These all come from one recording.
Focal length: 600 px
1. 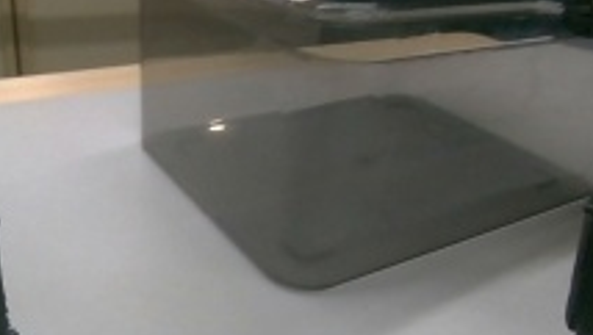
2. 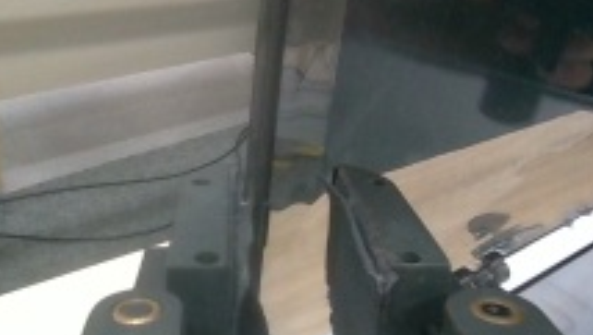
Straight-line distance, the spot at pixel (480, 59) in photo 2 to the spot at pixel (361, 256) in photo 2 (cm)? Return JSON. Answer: {"value_cm": 8.3}
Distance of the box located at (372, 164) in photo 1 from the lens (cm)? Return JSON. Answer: {"value_cm": 23.0}
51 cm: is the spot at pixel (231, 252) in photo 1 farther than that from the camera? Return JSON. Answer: {"value": false}
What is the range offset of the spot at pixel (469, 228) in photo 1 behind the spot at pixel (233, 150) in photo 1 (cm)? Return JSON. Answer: {"value_cm": 4.2}
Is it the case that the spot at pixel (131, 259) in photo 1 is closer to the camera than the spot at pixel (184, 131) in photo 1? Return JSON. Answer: {"value": true}
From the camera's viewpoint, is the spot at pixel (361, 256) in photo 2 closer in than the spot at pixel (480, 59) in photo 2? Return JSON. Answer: {"value": true}
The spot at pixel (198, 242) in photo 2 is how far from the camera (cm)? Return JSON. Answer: {"value_cm": 8.7}
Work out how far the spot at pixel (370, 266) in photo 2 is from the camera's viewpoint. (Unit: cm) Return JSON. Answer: {"value_cm": 8.7}
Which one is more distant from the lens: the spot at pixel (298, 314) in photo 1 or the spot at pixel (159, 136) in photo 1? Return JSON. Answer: {"value": "spot at pixel (159, 136) in photo 1"}
